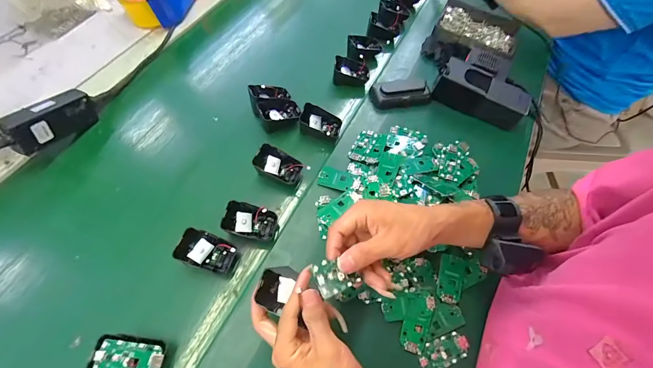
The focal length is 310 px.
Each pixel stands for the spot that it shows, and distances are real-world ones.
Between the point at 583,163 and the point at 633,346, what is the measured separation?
34.68 inches

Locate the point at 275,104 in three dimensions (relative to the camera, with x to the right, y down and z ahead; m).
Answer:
(-0.085, -0.134, 0.518)

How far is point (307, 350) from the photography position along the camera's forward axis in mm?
290

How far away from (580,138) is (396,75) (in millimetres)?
586

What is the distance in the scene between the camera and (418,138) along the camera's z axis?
0.51m

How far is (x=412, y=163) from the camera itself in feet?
1.55

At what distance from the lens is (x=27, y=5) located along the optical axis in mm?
551

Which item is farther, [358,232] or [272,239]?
[272,239]

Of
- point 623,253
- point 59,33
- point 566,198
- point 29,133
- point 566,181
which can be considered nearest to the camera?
point 623,253

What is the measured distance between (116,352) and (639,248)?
1.603 feet

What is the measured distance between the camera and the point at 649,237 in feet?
0.71

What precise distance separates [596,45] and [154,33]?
90.3 centimetres

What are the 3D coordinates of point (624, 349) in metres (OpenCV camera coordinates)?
(0.196, 0.109, 0.197)

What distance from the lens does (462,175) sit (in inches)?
18.44

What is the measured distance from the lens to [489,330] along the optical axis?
1.188ft

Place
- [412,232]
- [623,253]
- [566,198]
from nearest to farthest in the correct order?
1. [623,253]
2. [412,232]
3. [566,198]

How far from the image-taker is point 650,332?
0.19 m

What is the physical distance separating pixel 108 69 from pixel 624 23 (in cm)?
95.4

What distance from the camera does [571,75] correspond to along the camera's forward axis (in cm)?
67.6

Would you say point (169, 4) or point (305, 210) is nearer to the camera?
point (305, 210)

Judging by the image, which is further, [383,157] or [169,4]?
[169,4]

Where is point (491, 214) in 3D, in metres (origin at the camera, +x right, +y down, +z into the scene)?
(0.183, 0.034, 0.334)

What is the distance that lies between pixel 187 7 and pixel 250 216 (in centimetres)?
51.0
